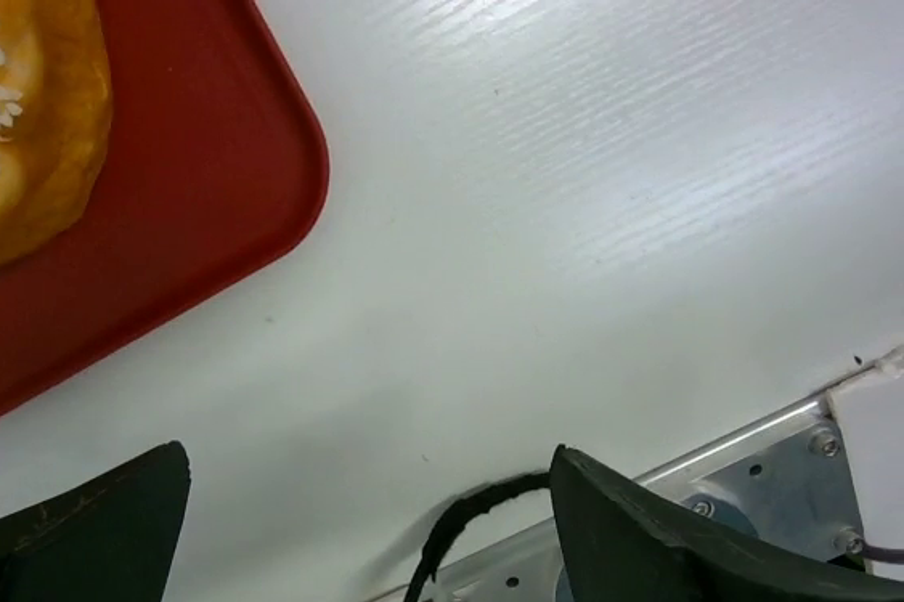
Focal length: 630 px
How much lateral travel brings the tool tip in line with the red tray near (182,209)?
6.8 cm left
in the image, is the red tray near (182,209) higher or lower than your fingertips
higher
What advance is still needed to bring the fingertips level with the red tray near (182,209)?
10.9 cm
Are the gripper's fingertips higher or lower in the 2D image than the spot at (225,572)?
higher
